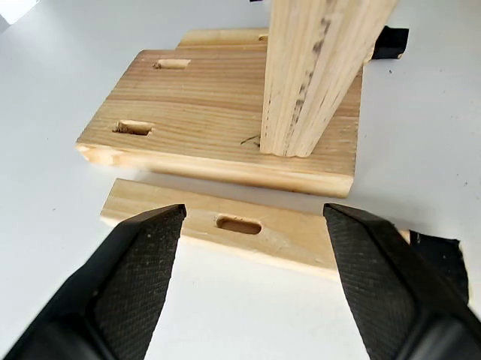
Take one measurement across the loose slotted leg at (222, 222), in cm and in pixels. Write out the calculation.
Real size ≈ 3.6 cm
Opposite edges: (217, 248), (227, 198)
Size in pixels = √((227 - 217)² + (248 - 198)²) = 51 px
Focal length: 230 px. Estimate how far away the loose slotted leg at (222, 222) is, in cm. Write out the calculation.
Depth = focal length × real size / size in pixels = 230 × 3.6 / 51 = 16.2 cm
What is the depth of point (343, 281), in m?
0.083
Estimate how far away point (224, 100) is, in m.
0.196
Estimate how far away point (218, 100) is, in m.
0.197
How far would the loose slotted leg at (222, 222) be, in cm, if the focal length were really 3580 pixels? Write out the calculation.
Depth = focal length × real size / size in pixels = 3580 × 3.6 / 51 = 252.7 cm
